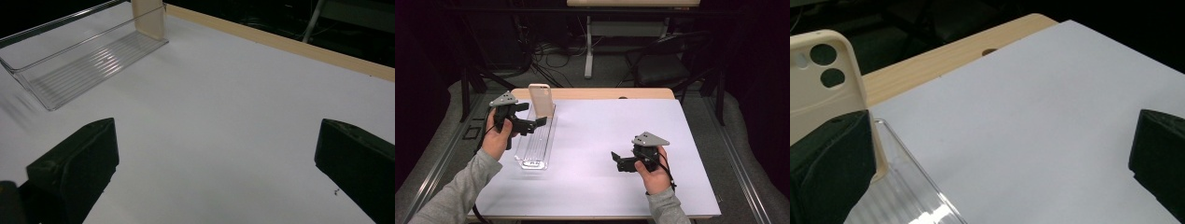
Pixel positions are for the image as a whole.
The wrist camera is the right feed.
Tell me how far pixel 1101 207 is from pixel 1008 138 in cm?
14.0

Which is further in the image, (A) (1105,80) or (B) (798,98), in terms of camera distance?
(A) (1105,80)

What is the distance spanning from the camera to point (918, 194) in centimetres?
28.6

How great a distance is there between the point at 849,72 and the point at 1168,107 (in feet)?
1.58

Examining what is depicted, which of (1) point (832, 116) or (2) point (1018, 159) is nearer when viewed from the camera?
(1) point (832, 116)

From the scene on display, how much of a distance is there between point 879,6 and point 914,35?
1.18 m

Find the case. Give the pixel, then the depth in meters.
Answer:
(794, 95), 0.196 meters

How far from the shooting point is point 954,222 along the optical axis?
267 millimetres

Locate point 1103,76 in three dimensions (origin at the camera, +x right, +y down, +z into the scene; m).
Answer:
(0.215, -0.067, 0.495)

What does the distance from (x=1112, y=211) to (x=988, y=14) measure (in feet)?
3.29

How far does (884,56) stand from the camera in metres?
1.52

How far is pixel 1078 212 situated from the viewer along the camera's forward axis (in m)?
0.29

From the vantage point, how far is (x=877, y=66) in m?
1.45

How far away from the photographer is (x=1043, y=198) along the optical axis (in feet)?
0.99

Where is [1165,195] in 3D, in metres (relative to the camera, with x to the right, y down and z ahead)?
(0.053, 0.025, 0.078)

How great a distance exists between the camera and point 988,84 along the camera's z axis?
43.6cm

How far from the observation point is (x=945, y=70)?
1.590 ft

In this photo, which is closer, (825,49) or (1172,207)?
(1172,207)
